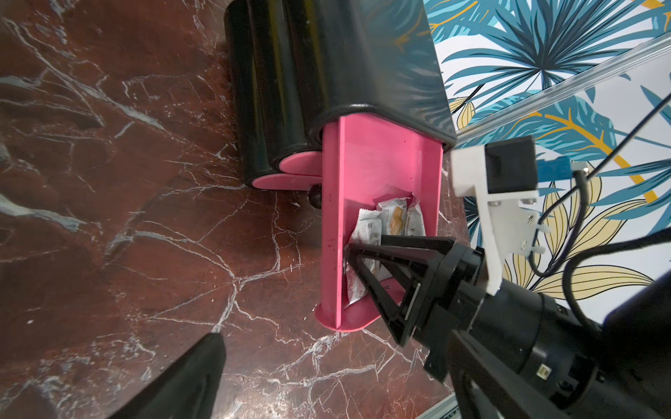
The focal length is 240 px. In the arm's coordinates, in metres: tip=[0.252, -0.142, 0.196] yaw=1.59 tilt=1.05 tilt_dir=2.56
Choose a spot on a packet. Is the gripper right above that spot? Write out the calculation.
Packet: at (367, 233)
Where the gripper would land: (197, 315)
Error right in the image ≈ 0.097 m
Error up in the image ≈ 0.067 m
Image right, in the arm's axes = (cos(yaw), sin(yaw)) = (cos(1.59), sin(1.59)) = (-0.019, 1.000)
Image up, in the arm's axes = (-sin(yaw), cos(yaw)) = (-1.000, -0.019)
Move = error right · image right + error up · image up = 0.097 · (-0.019, 1.000) + 0.067 · (-1.000, -0.019) = (-0.069, 0.096) m
New position = tip + move = (0.252, -0.142) + (-0.069, 0.096) = (0.183, -0.046) m
Length of the move = √((-0.069)² + 0.096²) = 0.118 m
Lined up (within 0.02 m)? 0.118 ≥ 0.02, so no
